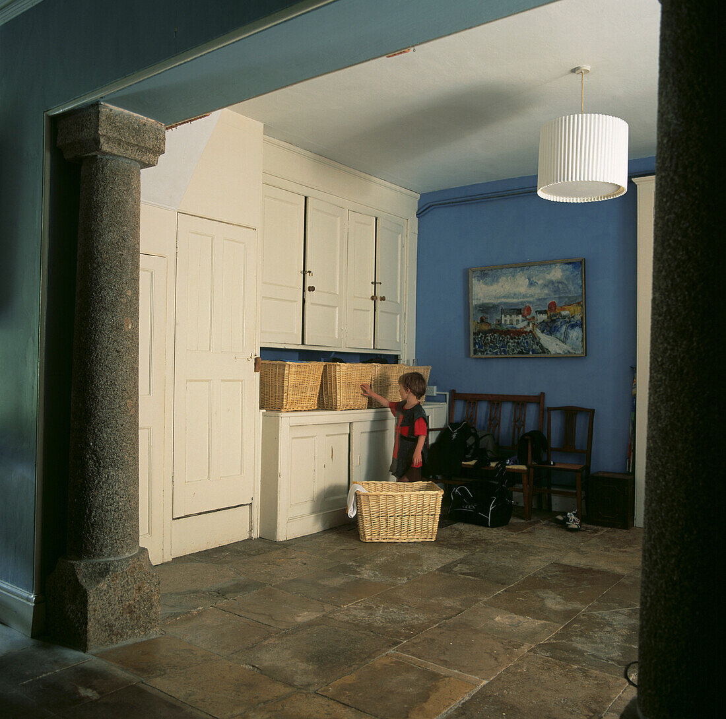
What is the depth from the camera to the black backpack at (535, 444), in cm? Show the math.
Opposite edges: (536, 430), (536, 464)
Physical size parallel to the image plane ≈ 28.0 cm
Size in pixels = 464 - 430 = 34 px
Focal length ≈ 670 px
Distance from the camera = focal length * physical size / size in pixels = 670 * 28.0 / 34 = 551.8 cm
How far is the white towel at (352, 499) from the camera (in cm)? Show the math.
Opposite edges: (362, 486), (347, 516)
Physical size parallel to the image plane ≈ 22.9 cm
Size in pixels = sqrt((362 - 347)^2 + (516 - 486)^2) = 34 px
Distance from the camera = focal length * physical size / size in pixels = 670 * 22.9 / 34 = 451.3 cm
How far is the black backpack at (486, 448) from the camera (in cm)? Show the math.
Opposite edges: (484, 430), (484, 466)
Physical size parallel to the image plane ≈ 30.8 cm
Size in pixels = 466 - 430 = 36 px
Distance from the camera = focal length * physical size / size in pixels = 670 * 30.8 / 36 = 573.2 cm
